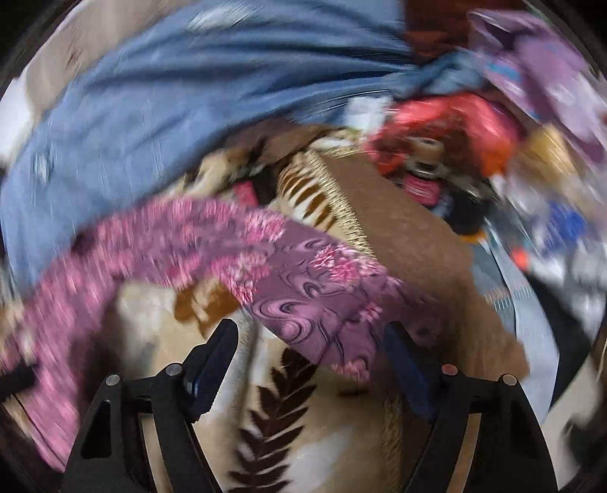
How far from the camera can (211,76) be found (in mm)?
295

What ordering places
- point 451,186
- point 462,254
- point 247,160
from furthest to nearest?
point 247,160 > point 451,186 > point 462,254

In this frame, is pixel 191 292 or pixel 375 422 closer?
pixel 375 422

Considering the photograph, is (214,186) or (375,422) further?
(214,186)

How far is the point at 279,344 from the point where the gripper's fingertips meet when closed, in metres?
0.058

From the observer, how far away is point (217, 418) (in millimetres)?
140

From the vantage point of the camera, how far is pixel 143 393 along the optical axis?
2.19 inches

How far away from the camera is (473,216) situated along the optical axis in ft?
0.636

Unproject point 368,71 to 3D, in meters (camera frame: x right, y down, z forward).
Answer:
(0.117, -0.366, 0.333)

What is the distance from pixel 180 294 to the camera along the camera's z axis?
0.736 ft

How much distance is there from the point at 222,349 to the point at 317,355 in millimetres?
67

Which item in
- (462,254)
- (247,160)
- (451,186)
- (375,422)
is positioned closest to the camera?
(375,422)

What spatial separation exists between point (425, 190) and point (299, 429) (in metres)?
0.247

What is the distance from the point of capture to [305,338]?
0.463ft

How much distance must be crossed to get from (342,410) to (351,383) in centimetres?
2.1

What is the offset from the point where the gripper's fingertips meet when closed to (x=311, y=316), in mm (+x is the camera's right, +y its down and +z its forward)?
(1, -1, 18)

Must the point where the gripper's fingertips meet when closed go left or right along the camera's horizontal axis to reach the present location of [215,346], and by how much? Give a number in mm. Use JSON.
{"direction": "left", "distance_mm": 38}

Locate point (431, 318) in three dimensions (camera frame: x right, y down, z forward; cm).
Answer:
(9.1, 4.3, 15.2)

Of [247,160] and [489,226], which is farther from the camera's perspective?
[247,160]

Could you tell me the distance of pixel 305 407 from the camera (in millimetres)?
144

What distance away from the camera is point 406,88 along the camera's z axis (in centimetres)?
25.2

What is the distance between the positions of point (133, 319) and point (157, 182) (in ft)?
0.885

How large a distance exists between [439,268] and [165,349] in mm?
263

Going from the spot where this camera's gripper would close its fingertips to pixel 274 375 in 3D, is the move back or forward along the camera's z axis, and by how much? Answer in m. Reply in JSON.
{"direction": "forward", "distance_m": 0.031}

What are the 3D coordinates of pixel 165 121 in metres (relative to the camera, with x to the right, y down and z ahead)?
(-0.260, -0.255, 0.315)

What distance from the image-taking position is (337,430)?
12.9 cm

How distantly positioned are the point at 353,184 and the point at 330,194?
0.027m
